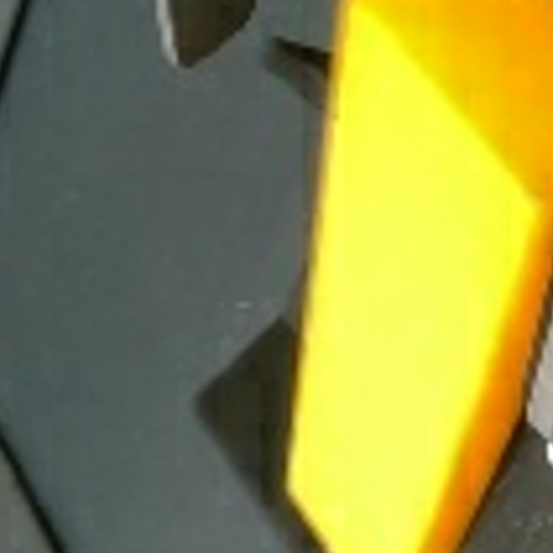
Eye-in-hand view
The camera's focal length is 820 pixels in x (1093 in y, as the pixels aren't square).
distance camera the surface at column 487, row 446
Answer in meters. 0.190 meters
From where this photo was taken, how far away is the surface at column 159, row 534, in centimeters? 34.6 centimeters
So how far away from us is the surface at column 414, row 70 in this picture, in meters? 0.137 meters
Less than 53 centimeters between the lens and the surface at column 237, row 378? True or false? true
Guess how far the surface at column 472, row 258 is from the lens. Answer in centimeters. 14.0 centimeters
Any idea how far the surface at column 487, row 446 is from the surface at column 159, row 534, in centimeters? 19.2 centimeters
